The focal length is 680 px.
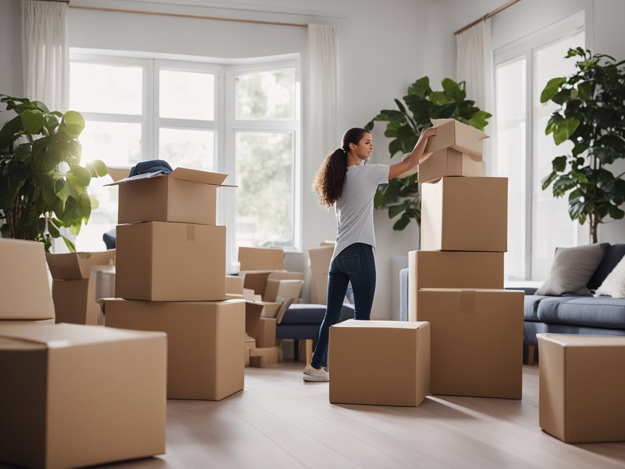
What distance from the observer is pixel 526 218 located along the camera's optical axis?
5710 mm

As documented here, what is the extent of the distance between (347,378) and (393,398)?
0.22 m

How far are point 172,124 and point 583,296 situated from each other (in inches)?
154

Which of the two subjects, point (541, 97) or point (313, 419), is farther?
point (541, 97)

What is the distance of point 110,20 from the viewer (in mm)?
5884

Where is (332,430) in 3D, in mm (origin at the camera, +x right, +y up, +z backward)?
(72, -714, -2469)

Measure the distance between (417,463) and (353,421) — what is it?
2.05 ft

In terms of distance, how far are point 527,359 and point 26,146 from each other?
3.80m

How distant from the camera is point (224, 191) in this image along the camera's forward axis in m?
6.39

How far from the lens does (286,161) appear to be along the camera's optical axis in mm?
6489

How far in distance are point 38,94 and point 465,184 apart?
392cm

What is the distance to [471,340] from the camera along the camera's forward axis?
3.18 m

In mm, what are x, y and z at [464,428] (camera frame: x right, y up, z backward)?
(561, -719, -2510)

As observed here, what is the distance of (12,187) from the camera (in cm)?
476

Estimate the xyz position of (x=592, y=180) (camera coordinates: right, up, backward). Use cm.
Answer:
(190, 36, -460)

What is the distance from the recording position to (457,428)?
251 cm

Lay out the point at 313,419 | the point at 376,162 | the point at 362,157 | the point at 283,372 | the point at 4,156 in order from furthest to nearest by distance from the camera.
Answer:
the point at 376,162 → the point at 4,156 → the point at 283,372 → the point at 362,157 → the point at 313,419

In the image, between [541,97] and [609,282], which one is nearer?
[609,282]

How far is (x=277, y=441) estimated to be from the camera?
2.30 meters

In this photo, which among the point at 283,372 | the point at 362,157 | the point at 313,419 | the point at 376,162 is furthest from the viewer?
the point at 376,162

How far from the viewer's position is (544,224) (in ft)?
18.2

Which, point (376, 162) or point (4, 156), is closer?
point (4, 156)

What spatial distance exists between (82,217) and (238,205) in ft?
5.42
